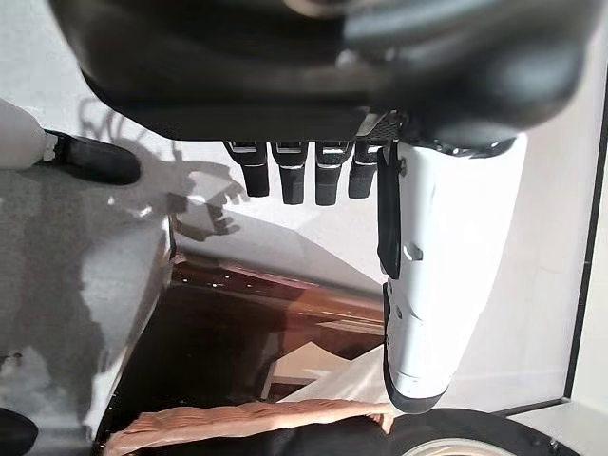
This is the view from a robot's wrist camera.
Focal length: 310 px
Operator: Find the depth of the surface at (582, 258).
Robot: 135.1 cm
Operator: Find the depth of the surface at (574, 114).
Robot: 127.0 cm
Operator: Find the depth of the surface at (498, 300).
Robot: 108.3 cm
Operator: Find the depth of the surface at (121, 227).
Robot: 52.9 cm
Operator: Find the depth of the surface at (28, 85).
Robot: 47.0 cm
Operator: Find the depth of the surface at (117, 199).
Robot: 52.6 cm
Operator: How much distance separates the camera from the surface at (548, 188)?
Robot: 119.3 cm
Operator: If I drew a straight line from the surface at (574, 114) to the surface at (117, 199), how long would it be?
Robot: 165.6 cm
